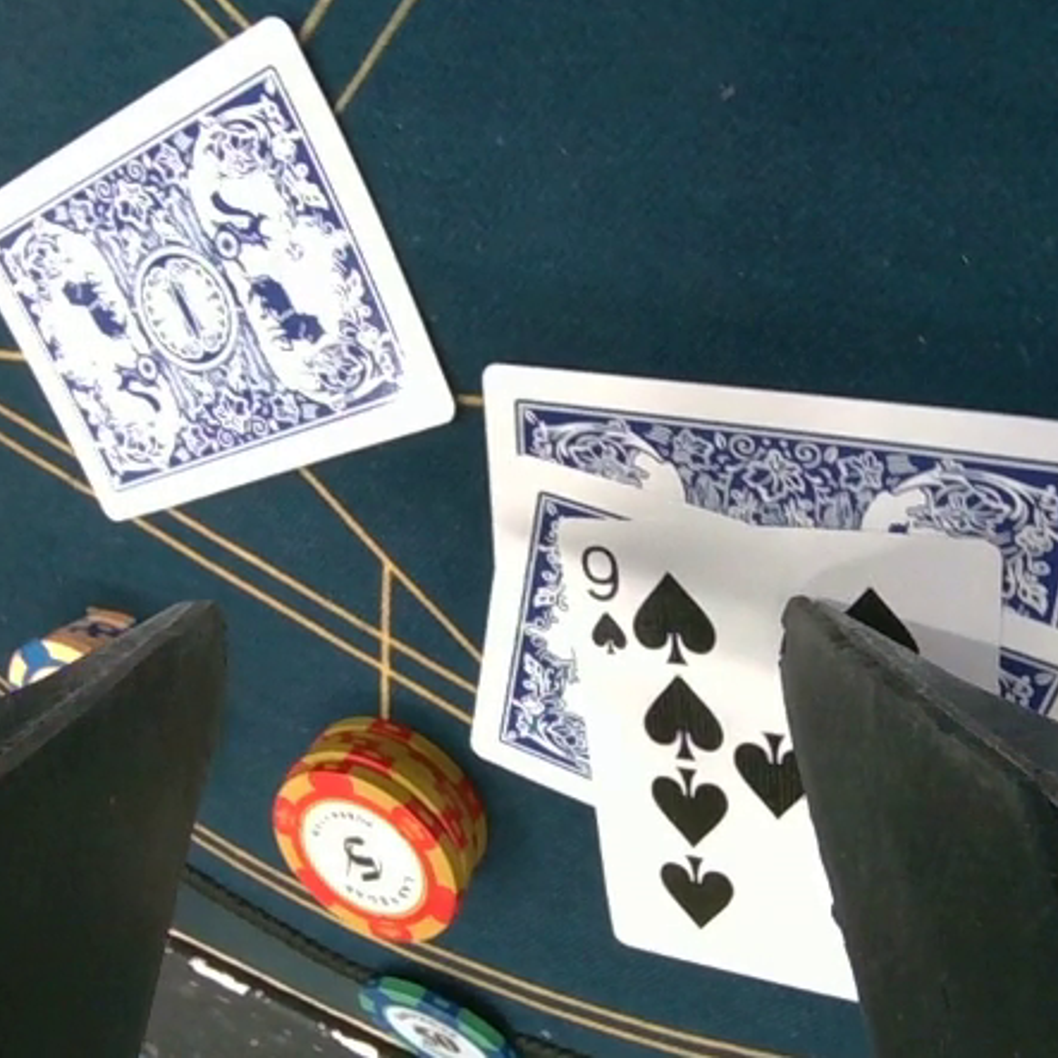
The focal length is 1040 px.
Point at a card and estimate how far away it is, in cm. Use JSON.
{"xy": [180, 256], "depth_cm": 17.3}
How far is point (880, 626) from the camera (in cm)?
14.6
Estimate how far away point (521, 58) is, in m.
0.14
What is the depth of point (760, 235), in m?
0.13
